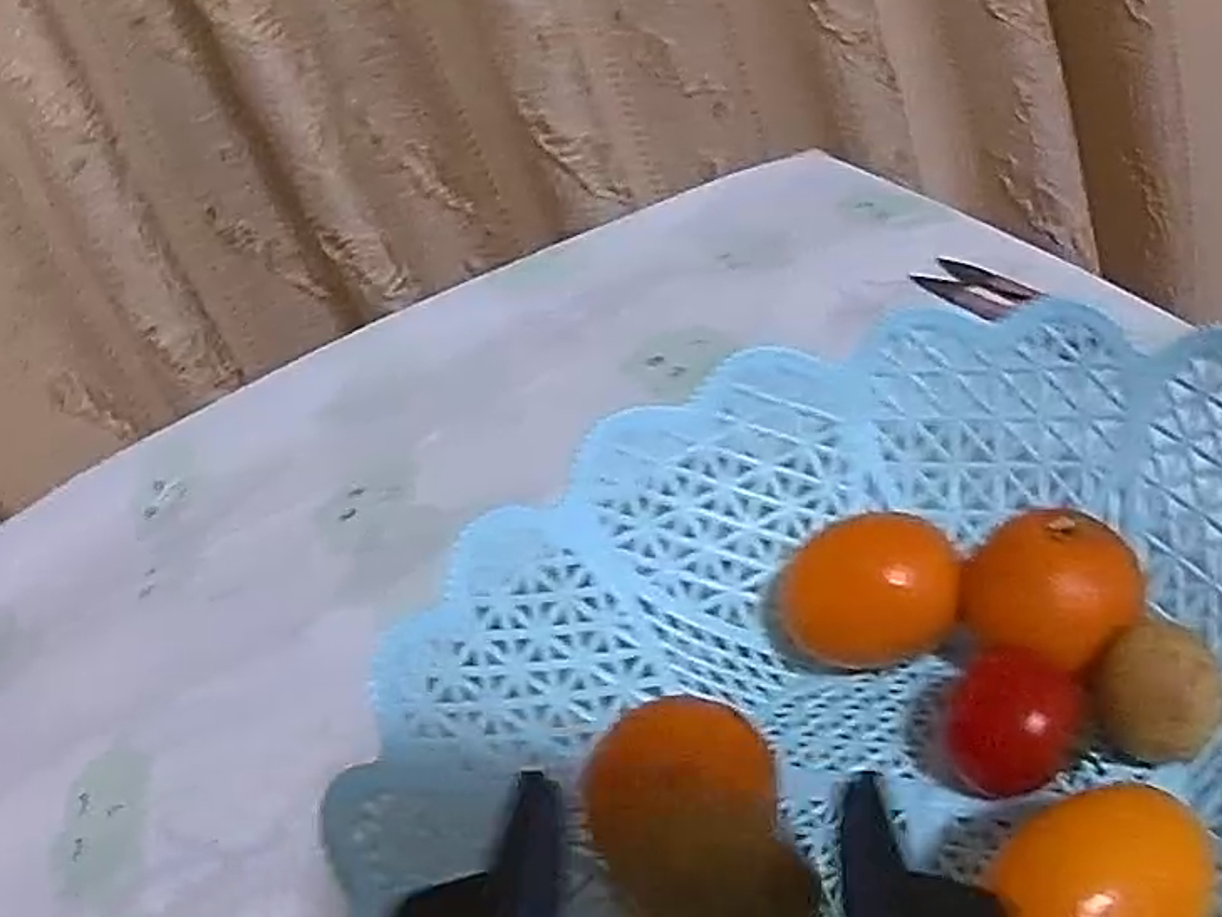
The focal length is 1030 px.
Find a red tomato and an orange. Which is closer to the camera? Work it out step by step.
Red tomato: at (1013, 723), depth ≈ 18.1 cm
Orange: at (1105, 882), depth ≈ 14.1 cm
Depths: 14.1 < 18.1
Answer: orange
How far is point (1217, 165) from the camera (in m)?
0.758
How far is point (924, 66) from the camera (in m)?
0.718
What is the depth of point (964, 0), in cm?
68.6
